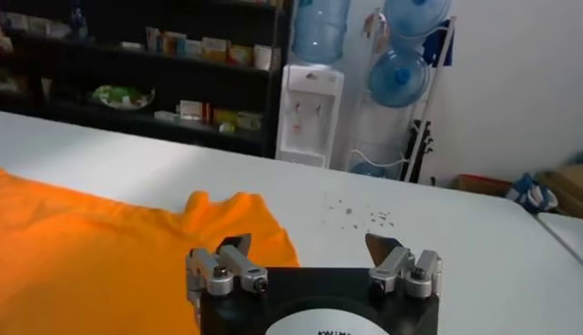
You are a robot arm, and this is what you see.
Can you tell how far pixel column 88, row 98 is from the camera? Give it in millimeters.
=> Roughly 1857mm from the viewpoint.
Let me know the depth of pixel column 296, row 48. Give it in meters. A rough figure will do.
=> 1.52m or so.
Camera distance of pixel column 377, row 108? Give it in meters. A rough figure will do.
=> It's 1.82m away.
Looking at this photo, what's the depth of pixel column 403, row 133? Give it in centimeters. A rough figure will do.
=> Close to 186cm.
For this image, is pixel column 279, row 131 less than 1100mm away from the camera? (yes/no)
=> no
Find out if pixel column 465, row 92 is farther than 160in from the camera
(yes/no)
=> no
